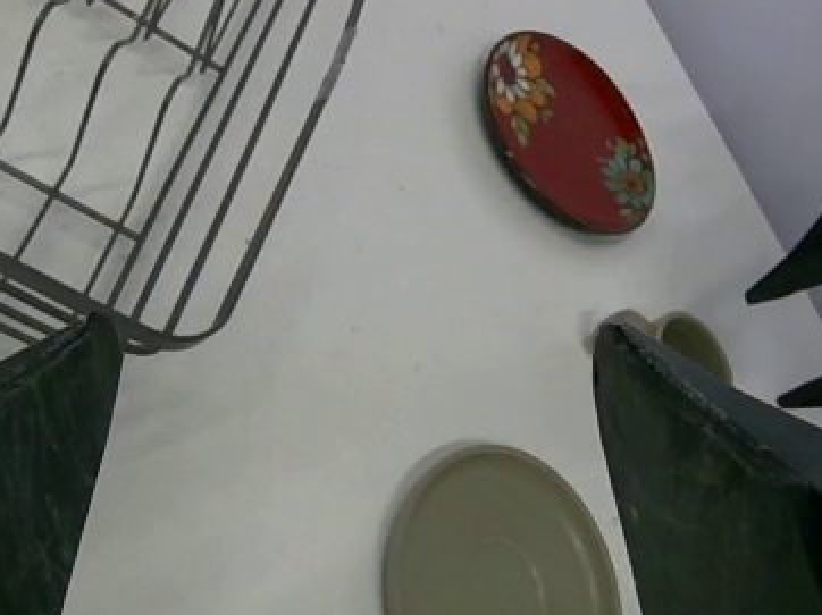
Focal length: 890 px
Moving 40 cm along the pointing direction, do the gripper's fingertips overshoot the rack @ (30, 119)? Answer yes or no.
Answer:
Yes.
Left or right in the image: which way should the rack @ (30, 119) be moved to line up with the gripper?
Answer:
Right.
